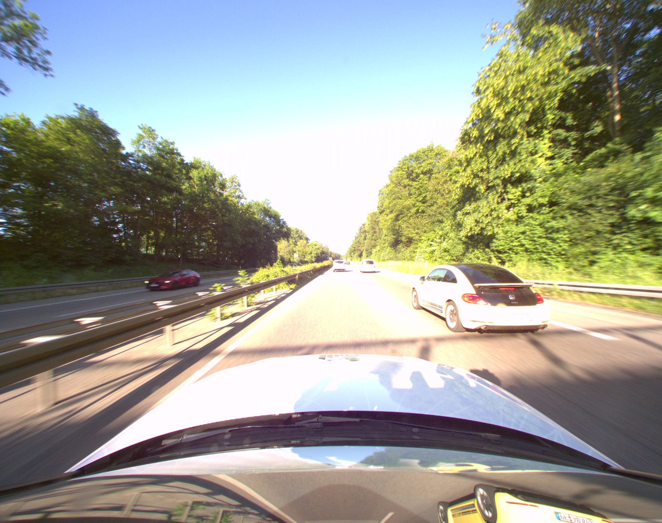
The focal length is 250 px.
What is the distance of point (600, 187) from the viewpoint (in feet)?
36.0

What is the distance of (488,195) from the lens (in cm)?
1716

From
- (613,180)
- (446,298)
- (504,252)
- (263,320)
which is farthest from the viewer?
(504,252)

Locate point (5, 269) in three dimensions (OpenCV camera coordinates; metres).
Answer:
(-20.42, 0.59, 15.33)

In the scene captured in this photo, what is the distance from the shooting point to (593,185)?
36.2ft

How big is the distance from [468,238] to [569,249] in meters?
9.21

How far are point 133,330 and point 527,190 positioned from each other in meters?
21.5

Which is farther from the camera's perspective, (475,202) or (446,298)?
(475,202)

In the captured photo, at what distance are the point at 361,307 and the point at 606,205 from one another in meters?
12.3

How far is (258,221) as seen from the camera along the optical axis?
5181cm

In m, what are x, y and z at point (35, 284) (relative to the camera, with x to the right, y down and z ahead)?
(-18.48, 1.47, 15.28)

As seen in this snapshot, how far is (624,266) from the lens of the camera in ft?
31.7

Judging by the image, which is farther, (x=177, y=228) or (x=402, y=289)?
(x=177, y=228)

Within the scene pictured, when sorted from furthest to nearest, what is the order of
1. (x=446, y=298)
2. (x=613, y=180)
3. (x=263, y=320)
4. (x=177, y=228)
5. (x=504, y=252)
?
(x=177, y=228) > (x=504, y=252) > (x=613, y=180) > (x=263, y=320) > (x=446, y=298)

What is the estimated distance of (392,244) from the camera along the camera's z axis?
165 ft

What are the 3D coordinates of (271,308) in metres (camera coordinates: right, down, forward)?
(-2.13, 1.58, 8.23)

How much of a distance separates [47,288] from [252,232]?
34748 mm

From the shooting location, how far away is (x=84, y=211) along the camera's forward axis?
18.6 meters

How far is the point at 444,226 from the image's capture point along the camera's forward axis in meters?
25.5

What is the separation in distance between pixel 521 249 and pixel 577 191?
4.42 metres

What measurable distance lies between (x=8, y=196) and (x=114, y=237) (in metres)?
10.8

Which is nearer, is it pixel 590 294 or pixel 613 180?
pixel 590 294

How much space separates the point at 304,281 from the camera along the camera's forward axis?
1761 centimetres
